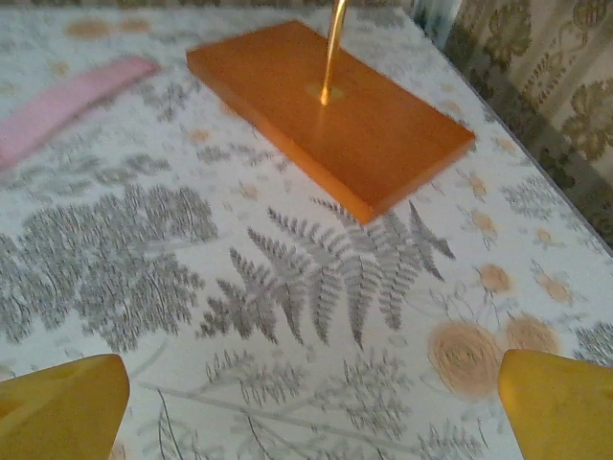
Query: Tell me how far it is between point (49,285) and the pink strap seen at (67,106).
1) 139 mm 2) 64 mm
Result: 1) 139 mm
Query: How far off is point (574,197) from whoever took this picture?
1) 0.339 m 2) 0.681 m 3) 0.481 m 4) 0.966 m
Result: 1) 0.339 m
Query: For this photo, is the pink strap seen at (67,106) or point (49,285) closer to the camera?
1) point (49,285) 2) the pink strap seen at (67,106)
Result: 1) point (49,285)
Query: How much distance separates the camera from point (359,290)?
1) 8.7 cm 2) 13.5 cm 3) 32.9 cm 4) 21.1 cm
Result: 4) 21.1 cm
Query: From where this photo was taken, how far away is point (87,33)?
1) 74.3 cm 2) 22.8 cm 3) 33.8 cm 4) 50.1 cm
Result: 3) 33.8 cm
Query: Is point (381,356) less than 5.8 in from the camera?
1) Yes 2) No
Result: 2) No
